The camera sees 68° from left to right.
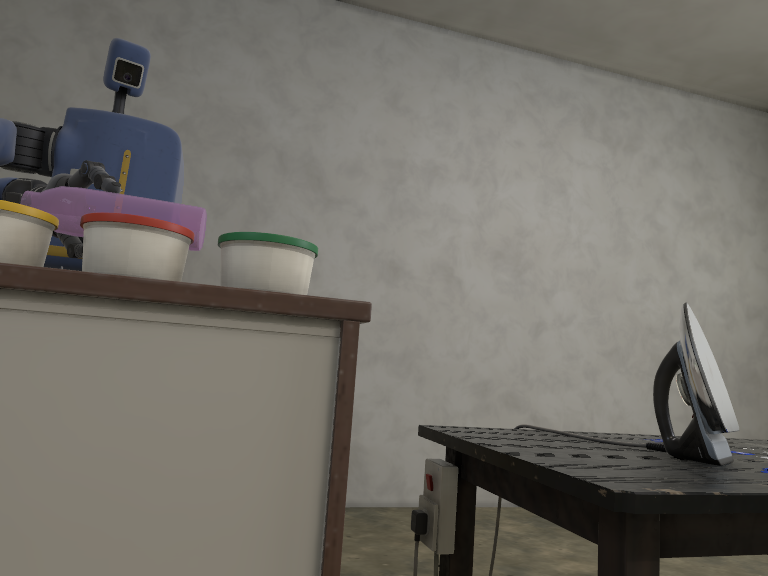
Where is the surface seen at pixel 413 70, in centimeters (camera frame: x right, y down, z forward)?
(16.9, -124.2, 323.2)

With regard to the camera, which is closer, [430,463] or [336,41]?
[430,463]

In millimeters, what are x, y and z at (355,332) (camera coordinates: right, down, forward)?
(-29, 46, 585)

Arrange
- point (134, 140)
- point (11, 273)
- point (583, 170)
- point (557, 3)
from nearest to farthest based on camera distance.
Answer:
point (11, 273) → point (134, 140) → point (557, 3) → point (583, 170)

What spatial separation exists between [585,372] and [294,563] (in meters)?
3.08

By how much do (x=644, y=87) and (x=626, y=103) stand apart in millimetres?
200

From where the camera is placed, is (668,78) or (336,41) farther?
(668,78)

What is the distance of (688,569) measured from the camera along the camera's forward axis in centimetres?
226.3

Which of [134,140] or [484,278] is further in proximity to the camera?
[484,278]

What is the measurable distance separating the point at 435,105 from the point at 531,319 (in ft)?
4.44

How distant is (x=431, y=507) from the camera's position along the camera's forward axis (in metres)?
1.07

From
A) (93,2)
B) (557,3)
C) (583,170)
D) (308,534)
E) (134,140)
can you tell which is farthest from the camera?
(583,170)

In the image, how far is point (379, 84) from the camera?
3.16 meters

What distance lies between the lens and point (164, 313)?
54.2cm

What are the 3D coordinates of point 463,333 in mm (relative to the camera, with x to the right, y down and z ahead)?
(442, 253, 3144)

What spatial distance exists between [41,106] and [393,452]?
2388mm

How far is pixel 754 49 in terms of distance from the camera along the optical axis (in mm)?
3305

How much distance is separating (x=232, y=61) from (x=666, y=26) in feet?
7.83

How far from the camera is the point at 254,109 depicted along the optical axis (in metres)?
2.93

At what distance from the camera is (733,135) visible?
391.3 cm

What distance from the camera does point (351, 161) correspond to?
3.06m

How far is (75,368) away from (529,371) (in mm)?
2971

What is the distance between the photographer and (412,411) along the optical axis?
118.34 inches
